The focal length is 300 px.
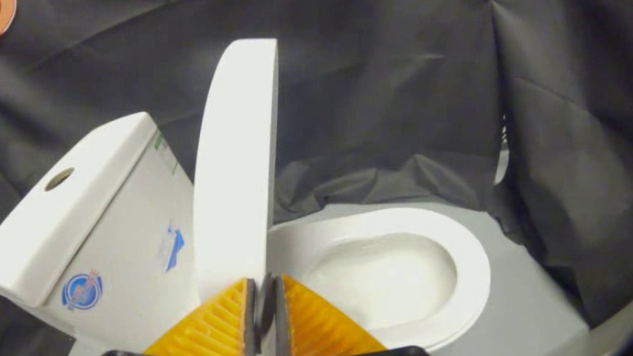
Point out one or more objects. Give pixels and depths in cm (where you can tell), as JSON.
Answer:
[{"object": "white platform", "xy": [531, 324]}, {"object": "cistern", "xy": [82, 218], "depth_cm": 22.6}, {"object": "open seat", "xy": [394, 278], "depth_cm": 56.0}, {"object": "toilet lid", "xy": [236, 163]}]

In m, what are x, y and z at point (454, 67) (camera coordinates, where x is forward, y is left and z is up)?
(0.887, -0.504, 0.426)

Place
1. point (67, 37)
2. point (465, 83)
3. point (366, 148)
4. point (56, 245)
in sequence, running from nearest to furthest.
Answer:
point (56, 245), point (67, 37), point (465, 83), point (366, 148)

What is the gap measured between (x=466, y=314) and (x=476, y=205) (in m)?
0.956

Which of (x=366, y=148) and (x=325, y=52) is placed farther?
(x=366, y=148)

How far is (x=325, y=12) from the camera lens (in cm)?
77.2

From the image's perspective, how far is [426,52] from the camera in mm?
882

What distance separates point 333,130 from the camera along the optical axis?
3.530ft

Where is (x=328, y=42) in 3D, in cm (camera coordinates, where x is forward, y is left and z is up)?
(85.0, -5.6, 48.9)

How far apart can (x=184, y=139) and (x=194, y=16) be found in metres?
0.491

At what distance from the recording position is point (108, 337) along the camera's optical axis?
0.205m

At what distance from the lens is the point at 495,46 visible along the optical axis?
30.47 inches

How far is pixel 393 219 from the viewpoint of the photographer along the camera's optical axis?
22.23 inches

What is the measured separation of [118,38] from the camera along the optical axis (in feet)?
2.038

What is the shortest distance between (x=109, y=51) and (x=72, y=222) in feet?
2.438

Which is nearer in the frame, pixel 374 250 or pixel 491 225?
pixel 374 250

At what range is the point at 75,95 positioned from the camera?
26.55 inches

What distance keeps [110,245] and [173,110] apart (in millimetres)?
735
